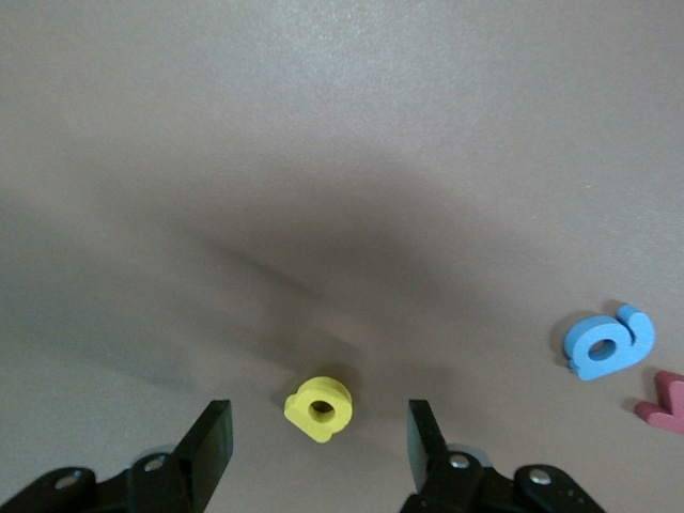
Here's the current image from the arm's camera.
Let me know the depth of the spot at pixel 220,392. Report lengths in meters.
0.174
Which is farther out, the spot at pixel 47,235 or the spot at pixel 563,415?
spot at pixel 563,415
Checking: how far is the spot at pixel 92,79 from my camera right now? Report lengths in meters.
0.136
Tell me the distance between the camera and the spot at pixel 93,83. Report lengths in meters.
0.136
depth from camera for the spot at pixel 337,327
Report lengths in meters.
0.166
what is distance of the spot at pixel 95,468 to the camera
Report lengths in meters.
0.185
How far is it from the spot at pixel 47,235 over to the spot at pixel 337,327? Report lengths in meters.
0.114
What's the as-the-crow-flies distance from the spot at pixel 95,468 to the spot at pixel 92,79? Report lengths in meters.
0.164
